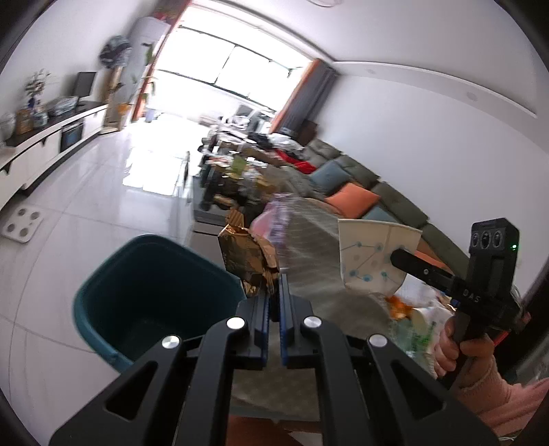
[request] Who is nearer to the camera, the crumpled gold foil wrapper or the surface at (376, 156)?
[reply] The crumpled gold foil wrapper.
[request] distance camera the surface at (406, 194)
A rough figure will do.
[reply] 1880 mm.
[request] From the camera's point of view, is the surface at (296, 280) or the surface at (232, 243) farther away?
[reply] The surface at (296, 280).
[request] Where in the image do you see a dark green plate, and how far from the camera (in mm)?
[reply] No dark green plate in this image.
